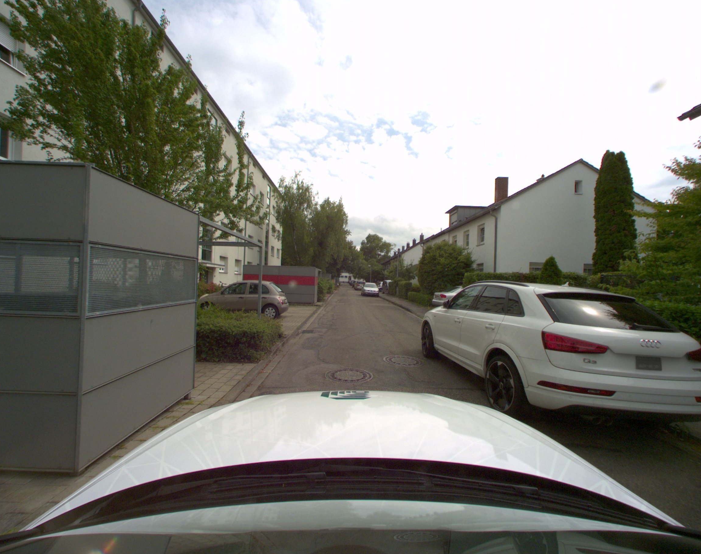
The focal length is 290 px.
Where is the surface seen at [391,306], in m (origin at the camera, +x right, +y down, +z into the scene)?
(2.57, 1.85, 18.64)

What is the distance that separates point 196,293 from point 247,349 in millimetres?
2055

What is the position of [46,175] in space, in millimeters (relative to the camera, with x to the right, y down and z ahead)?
(-2238, -732, 2096)

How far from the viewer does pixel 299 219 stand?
30.9m

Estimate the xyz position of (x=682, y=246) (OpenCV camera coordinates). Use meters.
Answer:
(5.04, -0.46, 4.64)

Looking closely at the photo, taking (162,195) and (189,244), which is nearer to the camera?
(162,195)

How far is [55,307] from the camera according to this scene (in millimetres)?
2117

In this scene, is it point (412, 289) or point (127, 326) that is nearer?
point (127, 326)

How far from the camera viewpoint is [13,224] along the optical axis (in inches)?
83.6

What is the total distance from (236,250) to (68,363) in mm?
26331

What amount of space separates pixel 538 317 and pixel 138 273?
4009 millimetres

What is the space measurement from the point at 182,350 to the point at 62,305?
1.41 meters

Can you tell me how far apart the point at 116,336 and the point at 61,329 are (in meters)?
0.35

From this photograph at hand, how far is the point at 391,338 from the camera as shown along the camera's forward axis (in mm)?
7881

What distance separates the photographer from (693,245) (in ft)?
14.8

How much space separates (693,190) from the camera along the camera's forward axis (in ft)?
15.3

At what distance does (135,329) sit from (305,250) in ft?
111

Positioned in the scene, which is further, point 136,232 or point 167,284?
point 167,284

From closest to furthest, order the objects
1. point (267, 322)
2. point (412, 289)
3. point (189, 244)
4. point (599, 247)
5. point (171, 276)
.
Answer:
1. point (171, 276)
2. point (189, 244)
3. point (267, 322)
4. point (599, 247)
5. point (412, 289)

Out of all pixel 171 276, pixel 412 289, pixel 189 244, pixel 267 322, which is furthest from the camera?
pixel 412 289

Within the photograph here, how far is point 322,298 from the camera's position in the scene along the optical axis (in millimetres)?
21459

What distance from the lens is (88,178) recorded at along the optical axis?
2096 mm

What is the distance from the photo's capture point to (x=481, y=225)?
814 inches
